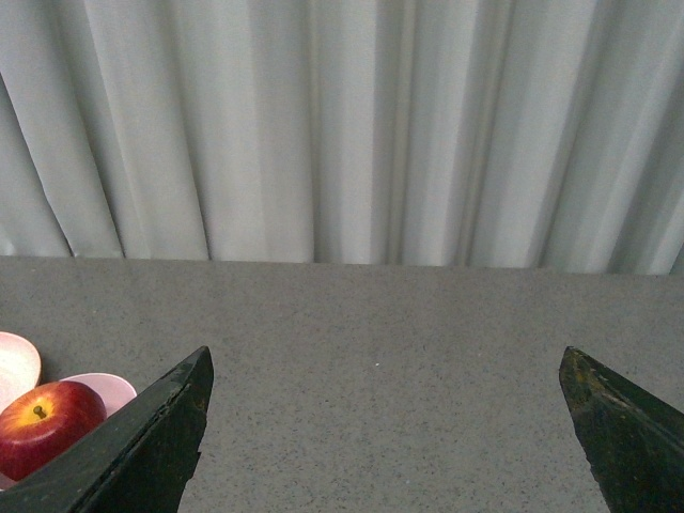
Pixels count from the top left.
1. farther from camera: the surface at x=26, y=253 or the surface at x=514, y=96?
surface at x=26, y=253
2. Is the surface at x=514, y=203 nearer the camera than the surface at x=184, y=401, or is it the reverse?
surface at x=184, y=401
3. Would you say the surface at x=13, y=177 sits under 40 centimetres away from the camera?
no
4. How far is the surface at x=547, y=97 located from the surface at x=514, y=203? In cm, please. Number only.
16.0
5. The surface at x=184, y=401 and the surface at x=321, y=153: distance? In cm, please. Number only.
58.9
